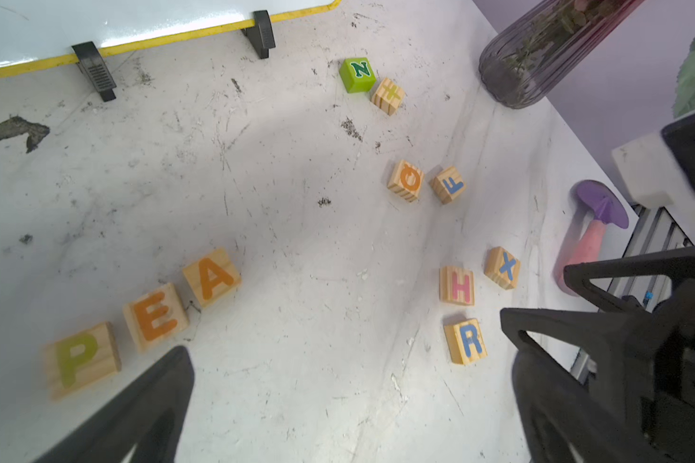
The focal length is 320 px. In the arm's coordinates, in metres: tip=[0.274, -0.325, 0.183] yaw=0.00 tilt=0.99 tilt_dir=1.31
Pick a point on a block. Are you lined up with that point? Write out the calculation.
Block: pixel (210, 277)
Going straight down, the gripper lands at: (271, 362)
Error right in the image: about -0.051 m
Error up in the image: about 0.049 m
Image right, in the arm's axes = (cos(yaw), sin(yaw)) = (cos(0.00), sin(0.00)) = (1.000, 0.000)
Image up, in the arm's axes = (-sin(yaw), cos(yaw)) = (0.000, 1.000)
Move = error right * image right + error up * image up = -0.051 * (1.000, 0.000) + 0.049 * (0.000, 1.000) = (-0.051, 0.049) m
Goal = tip + move = (0.274, -0.325) + (-0.051, 0.049) = (0.223, -0.276) m
Distance to move = sqrt((-0.051)^2 + 0.049^2) = 0.071 m
Lined up (within 0.02 m)? 0.071 >= 0.02, so no
